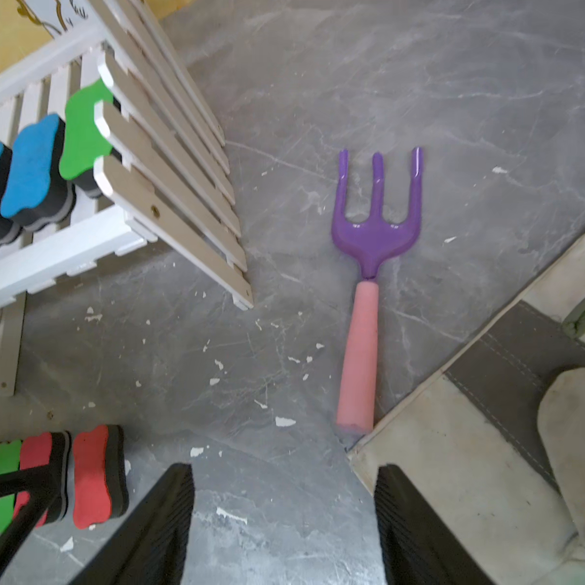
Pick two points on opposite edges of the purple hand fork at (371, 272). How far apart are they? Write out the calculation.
Real size ≈ 21.3 cm
Edge pixels: (354, 431), (383, 164)
Size in the image = √((383 - 354)² + (431 - 164)²) = 269 px
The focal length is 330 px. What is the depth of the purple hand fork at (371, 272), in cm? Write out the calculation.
Distance from the camera = focal length × real size / size in the image = 330 × 21.3 / 269 = 26.1 cm
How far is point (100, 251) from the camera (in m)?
0.179
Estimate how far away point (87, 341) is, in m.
0.343
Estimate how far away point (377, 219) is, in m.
0.281
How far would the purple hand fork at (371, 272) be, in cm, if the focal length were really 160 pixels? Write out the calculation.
Distance from the camera = focal length × real size / size in the image = 160 × 21.3 / 269 = 12.7 cm
